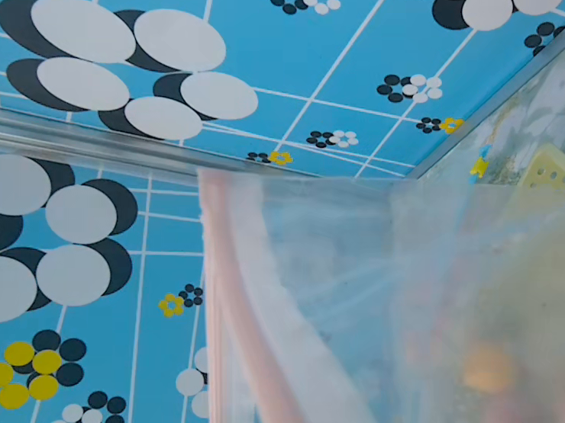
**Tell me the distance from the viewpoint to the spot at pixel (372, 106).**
Roughly 28.5 inches

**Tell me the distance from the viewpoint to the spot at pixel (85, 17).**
Roughly 25.3 inches

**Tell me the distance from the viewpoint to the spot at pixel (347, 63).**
Roughly 26.0 inches

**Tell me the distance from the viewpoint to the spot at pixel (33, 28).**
Roughly 26.0 inches

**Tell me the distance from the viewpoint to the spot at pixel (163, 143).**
Roughly 33.1 inches

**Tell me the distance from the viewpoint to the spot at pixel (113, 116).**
Roughly 31.1 inches

